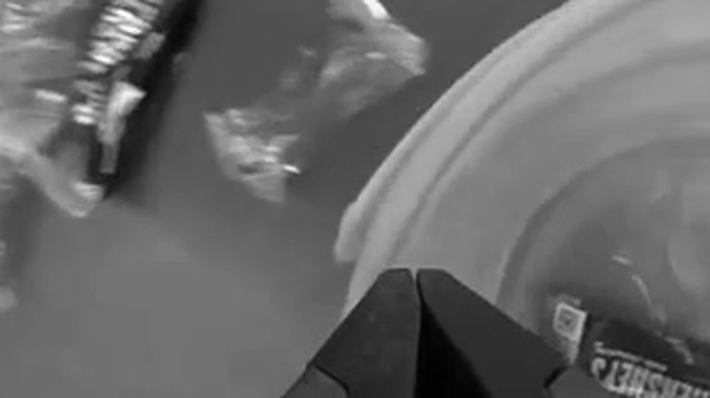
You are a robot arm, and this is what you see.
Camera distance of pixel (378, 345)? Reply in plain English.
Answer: The depth is 0.079 meters.
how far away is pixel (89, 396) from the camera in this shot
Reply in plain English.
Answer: Its depth is about 0.244 meters.
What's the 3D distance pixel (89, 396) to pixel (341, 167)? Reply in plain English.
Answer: Just about 0.111 meters.
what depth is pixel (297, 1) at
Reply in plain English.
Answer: Depth: 0.236 meters.
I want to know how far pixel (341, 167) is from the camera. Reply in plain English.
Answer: I'd say 0.230 meters.
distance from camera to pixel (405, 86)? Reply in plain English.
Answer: Depth: 0.226 meters.
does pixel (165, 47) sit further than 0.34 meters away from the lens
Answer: no
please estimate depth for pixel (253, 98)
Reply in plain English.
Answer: About 0.237 meters.
